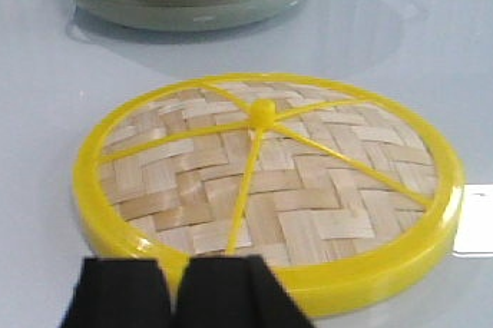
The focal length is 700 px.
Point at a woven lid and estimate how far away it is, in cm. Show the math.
Location: (311, 175)
Opposite edges: (81, 147), (454, 226)
Size in the image = √((454 − 81)² + (226 − 147)²) = 381 px
Real size ≈ 21.2 cm
Distance = focal length × real size / size in the image = 700 × 21.2 / 381 = 39.0 cm
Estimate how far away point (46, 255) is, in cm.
37.6
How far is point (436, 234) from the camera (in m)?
0.350
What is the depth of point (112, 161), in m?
0.409
